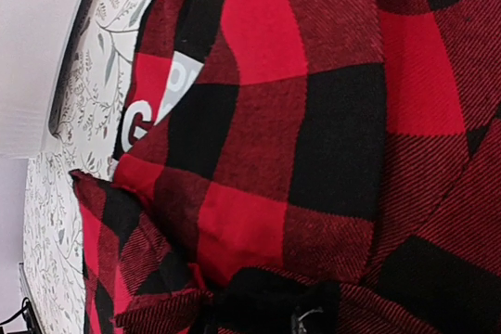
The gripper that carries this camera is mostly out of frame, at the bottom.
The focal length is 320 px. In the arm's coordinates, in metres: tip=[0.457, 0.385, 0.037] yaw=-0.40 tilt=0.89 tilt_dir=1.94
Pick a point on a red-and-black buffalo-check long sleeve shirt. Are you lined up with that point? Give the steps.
Red-and-black buffalo-check long sleeve shirt: at (341, 87)
Where the gripper would land if lowered straight down: (253, 317)
Offset right in the picture ≈ 0.033 m
Offset up in the picture ≈ 0.067 m
Picture right, in the arm's axes = (cos(yaw), sin(yaw)) = (cos(-0.40), sin(-0.40)) = (0.921, -0.389)
Picture up, in the arm's axes = (-sin(yaw), cos(yaw)) = (0.389, 0.921)
Move = offset right * picture right + offset up * picture up = 0.033 * (0.921, -0.389) + 0.067 * (0.389, 0.921) = (0.056, 0.049) m
Goal = tip + move = (0.457, 0.385) + (0.056, 0.049) = (0.513, 0.434) m
Length of the move = sqrt(0.056^2 + 0.049^2) = 0.074 m
Lined up (within 0.02 m)? 0.074 >= 0.02, so no
